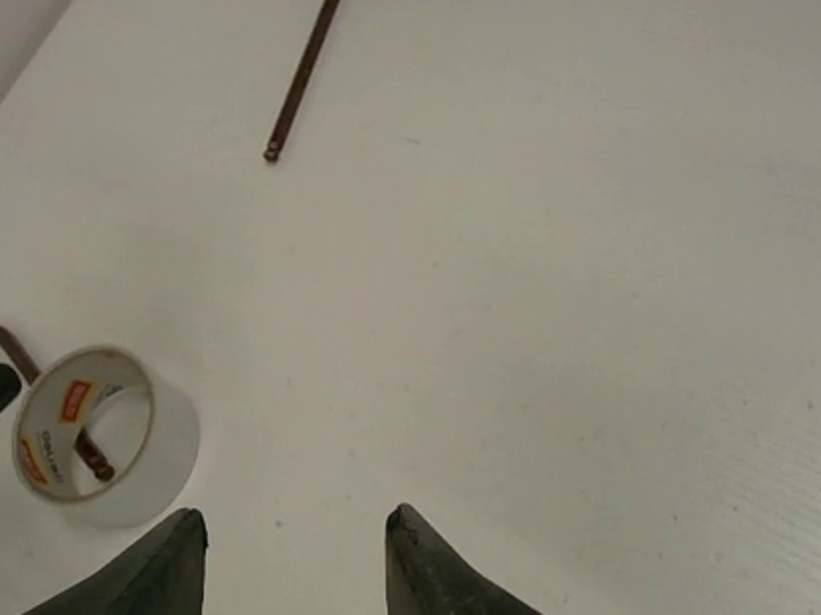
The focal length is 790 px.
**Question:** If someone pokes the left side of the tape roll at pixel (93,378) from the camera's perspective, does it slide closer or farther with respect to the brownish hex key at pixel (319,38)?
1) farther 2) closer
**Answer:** 2

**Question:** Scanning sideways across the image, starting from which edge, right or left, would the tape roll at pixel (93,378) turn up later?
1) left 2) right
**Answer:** 2

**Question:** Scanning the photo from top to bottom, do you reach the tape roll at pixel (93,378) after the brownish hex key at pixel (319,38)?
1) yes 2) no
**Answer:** 1

